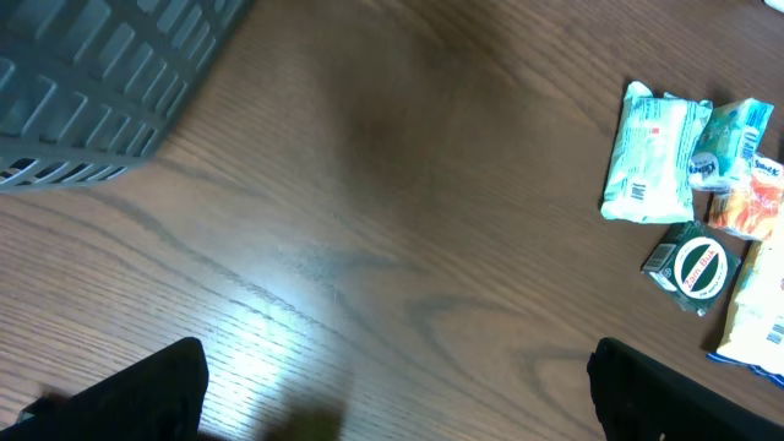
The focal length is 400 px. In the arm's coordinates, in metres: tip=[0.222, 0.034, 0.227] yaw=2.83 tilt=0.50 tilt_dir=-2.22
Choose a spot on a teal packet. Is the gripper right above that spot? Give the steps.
Teal packet: at (723, 158)
Where the gripper would land: (342, 264)
Error right in the image ~ 0.316 m
Error up in the image ~ 0.092 m
Image right, in the arm's axes = (cos(yaw), sin(yaw)) = (cos(2.83), sin(2.83)) = (-0.952, 0.307)
Image up, in the arm's axes = (-sin(yaw), cos(yaw)) = (-0.307, -0.952)
Move = error right * image right + error up * image up = 0.316 * (-0.952, 0.307) + 0.092 * (-0.307, -0.952) = (-0.329, 0.009) m
New position = tip + move = (0.222, 0.034) + (-0.329, 0.009) = (-0.107, 0.043) m
Distance to move = sqrt((-0.329)**2 + 0.009**2) = 0.329 m
Lined up (within 0.02 m)? 0.329 >= 0.02, so no
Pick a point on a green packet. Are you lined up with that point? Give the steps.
Green packet: at (690, 265)
Where the gripper would land: (342, 264)
Error right in the image ~ 0.309 m
Error up in the image ~ 0.000 m
Image right, in the arm's axes = (cos(yaw), sin(yaw)) = (cos(2.83), sin(2.83)) = (-0.952, 0.307)
Image up, in the arm's axes = (-sin(yaw), cos(yaw)) = (-0.307, -0.952)
Move = error right * image right + error up * image up = 0.309 * (-0.952, 0.307) + 0.000 * (-0.307, -0.952) = (-0.294, 0.095) m
New position = tip + move = (0.222, 0.034) + (-0.294, 0.095) = (-0.072, 0.129) m
Distance to move = sqrt((-0.294)**2 + 0.095**2) = 0.309 m
Lined up (within 0.02 m)? 0.309 >= 0.02, so no
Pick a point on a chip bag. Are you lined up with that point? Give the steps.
Chip bag: at (663, 121)
Where the gripper would land: (342, 264)
Error right in the image ~ 0.269 m
Error up in the image ~ 0.123 m
Image right, in the arm's axes = (cos(yaw), sin(yaw)) = (cos(2.83), sin(2.83)) = (-0.952, 0.307)
Image up, in the arm's axes = (-sin(yaw), cos(yaw)) = (-0.307, -0.952)
Move = error right * image right + error up * image up = 0.269 * (-0.952, 0.307) + 0.123 * (-0.307, -0.952) = (-0.294, -0.035) m
New position = tip + move = (0.222, 0.034) + (-0.294, -0.035) = (-0.072, -0.001) m
Distance to move = sqrt((-0.294)**2 + (-0.035)**2) = 0.296 m
Lined up (within 0.02 m)? 0.296 >= 0.02, so no
